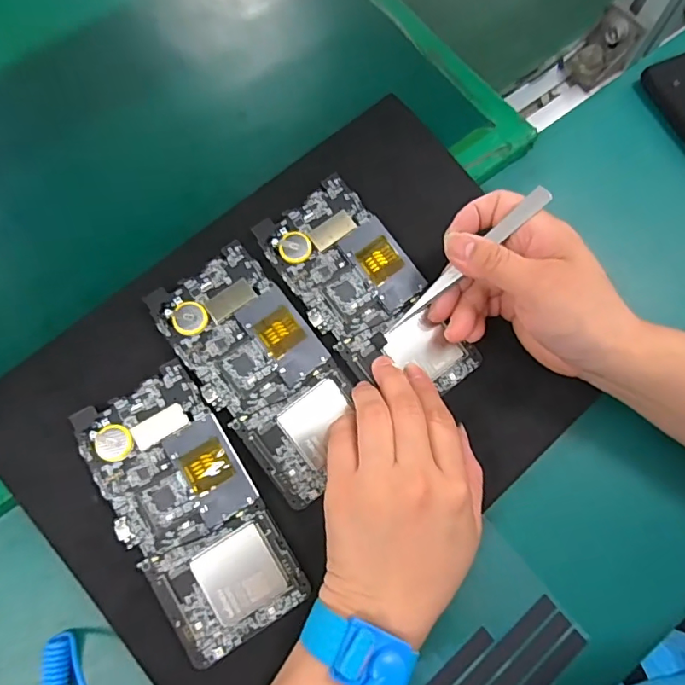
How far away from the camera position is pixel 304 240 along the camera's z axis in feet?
1.051

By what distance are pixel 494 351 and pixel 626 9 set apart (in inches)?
10.90

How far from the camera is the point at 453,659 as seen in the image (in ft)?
0.947

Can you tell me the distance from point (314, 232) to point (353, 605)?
214 millimetres

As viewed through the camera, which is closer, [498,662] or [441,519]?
[441,519]

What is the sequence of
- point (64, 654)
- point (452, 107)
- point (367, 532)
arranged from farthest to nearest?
point (452, 107) > point (64, 654) > point (367, 532)

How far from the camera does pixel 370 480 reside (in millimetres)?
252

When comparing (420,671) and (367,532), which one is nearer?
(367,532)

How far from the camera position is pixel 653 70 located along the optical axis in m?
0.385

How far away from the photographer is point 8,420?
0.288m

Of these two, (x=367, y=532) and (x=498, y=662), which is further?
(x=498, y=662)

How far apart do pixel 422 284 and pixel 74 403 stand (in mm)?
220

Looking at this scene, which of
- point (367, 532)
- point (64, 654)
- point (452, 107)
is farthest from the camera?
point (452, 107)

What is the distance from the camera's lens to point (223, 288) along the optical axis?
314 millimetres

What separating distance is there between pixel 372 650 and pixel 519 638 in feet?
0.375

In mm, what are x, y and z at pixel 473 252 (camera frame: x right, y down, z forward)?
(74, -51, 281)

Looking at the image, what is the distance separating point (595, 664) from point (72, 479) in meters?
0.315

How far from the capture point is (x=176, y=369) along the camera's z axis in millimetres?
303

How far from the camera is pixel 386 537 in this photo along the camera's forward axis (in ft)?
0.794

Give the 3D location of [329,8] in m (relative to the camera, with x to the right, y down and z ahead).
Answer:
(-0.018, -0.478, 0.717)

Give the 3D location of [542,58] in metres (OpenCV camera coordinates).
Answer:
(0.162, -0.230, 0.401)

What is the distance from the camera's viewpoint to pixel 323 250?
1.056 ft

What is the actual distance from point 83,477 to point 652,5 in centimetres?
48.7
